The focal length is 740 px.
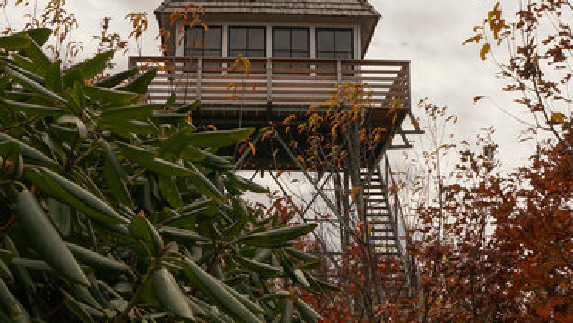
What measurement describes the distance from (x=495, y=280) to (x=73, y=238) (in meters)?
3.90

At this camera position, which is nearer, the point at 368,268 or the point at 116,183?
the point at 116,183

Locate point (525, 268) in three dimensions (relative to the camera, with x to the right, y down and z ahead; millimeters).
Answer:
(1268, 564, 3930)

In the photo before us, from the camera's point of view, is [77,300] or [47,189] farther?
[77,300]

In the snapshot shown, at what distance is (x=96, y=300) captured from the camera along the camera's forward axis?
122 cm

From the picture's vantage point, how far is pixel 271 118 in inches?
593

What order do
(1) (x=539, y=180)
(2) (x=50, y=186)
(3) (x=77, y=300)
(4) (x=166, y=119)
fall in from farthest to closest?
1. (1) (x=539, y=180)
2. (4) (x=166, y=119)
3. (3) (x=77, y=300)
4. (2) (x=50, y=186)

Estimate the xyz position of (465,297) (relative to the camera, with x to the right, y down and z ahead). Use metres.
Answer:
(1.25, 0.95, 5.19)

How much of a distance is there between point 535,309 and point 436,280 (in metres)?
0.85

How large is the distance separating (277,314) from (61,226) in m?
0.89

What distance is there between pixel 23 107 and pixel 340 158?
24.0ft

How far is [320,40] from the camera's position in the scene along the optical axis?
58.1ft

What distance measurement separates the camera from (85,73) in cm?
154

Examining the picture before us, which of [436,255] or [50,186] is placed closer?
[50,186]

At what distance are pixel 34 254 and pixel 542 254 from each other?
11.4 feet

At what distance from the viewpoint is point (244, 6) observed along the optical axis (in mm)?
17315

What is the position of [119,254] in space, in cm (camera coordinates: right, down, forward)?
(-34, 19, 153)

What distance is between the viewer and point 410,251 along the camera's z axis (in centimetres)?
600

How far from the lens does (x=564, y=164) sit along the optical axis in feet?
13.3

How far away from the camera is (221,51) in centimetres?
1721

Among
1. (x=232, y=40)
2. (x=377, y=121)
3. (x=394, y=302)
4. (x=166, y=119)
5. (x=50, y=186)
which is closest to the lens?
(x=50, y=186)

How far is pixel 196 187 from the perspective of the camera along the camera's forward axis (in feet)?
5.77

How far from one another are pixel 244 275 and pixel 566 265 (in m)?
2.60
